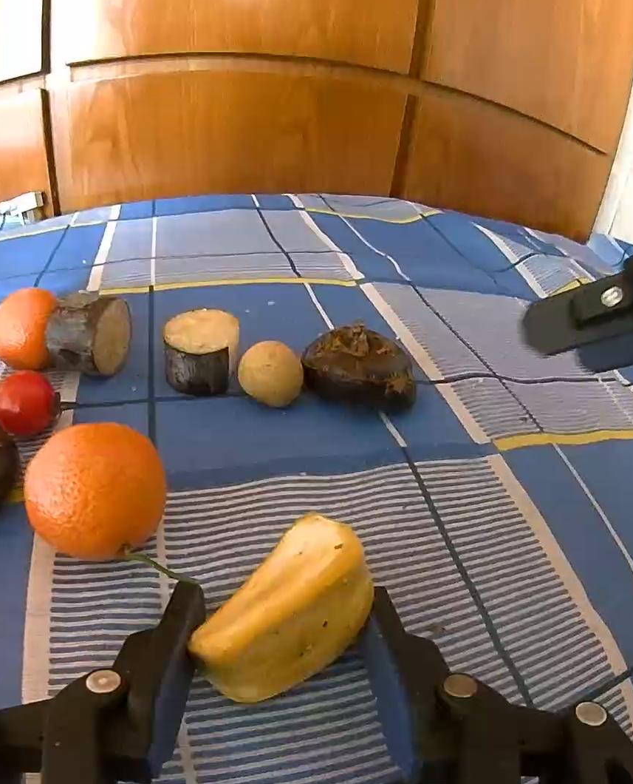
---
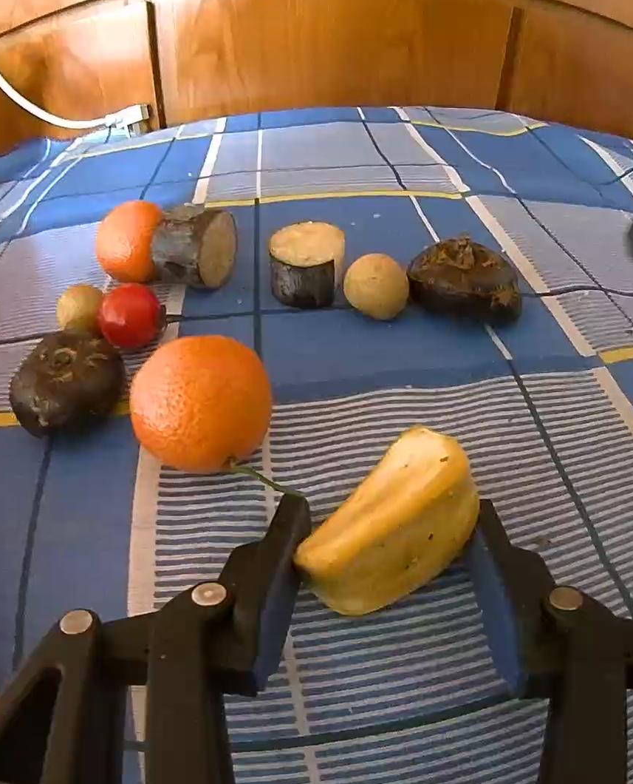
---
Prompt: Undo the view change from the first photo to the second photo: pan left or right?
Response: right

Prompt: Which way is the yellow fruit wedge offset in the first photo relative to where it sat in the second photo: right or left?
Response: left

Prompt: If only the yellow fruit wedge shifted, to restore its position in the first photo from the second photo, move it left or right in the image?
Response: left

